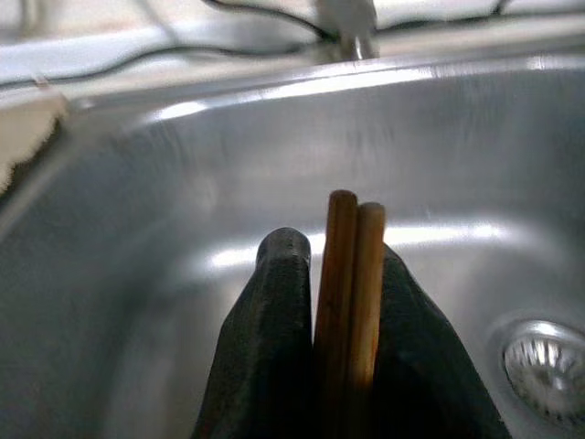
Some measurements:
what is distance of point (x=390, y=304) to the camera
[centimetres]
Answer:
Depth: 6.4 cm.
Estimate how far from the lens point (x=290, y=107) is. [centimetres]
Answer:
30.9 cm, roughly.
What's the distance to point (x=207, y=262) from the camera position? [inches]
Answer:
I'd estimate 14.9 in.
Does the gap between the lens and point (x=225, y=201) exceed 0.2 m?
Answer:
yes
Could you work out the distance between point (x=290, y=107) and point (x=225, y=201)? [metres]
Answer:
Estimated: 0.109 m.
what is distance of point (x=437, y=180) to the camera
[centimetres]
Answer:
I'd estimate 36.9 cm.
